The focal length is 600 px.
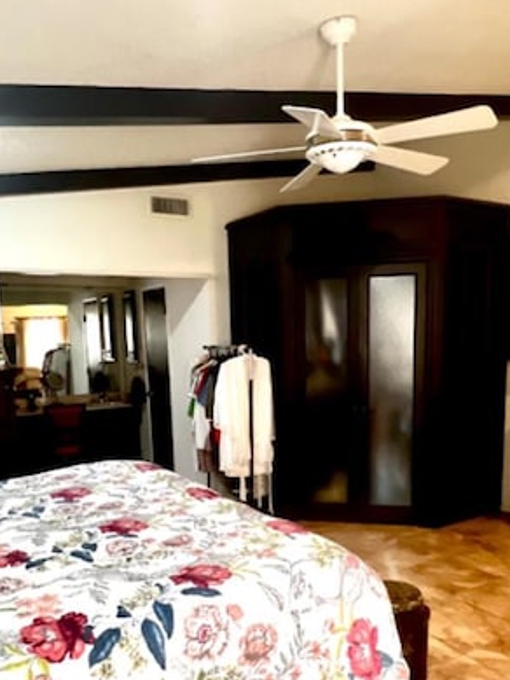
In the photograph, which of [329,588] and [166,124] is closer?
[329,588]

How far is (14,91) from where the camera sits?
2878 mm

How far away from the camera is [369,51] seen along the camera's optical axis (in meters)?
3.06

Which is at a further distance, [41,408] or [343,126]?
[41,408]

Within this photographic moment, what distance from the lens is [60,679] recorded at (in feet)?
4.02

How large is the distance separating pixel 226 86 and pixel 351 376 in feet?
7.31

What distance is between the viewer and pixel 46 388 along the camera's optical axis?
6.47 metres

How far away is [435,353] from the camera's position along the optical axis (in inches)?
171

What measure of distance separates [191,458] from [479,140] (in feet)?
12.0

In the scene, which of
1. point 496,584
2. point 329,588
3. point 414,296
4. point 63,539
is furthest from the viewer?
point 414,296

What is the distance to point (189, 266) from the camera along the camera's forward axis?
17.1ft

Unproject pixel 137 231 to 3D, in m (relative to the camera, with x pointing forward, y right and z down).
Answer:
(5.03, -0.95, -0.82)

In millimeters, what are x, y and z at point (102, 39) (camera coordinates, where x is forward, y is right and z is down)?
(2553, -597, -1146)

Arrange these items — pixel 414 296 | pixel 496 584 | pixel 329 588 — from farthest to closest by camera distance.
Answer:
pixel 414 296
pixel 496 584
pixel 329 588

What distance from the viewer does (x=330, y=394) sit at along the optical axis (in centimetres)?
463

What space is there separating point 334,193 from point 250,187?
0.79m

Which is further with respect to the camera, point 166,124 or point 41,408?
point 41,408

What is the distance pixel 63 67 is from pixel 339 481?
3.29 metres

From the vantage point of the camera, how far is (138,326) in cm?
673

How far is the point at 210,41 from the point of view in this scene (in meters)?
2.70

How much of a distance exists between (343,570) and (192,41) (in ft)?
7.21

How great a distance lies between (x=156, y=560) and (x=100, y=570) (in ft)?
0.55

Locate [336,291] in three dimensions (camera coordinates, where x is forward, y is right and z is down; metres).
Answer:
(4.64, 0.63, -0.33)
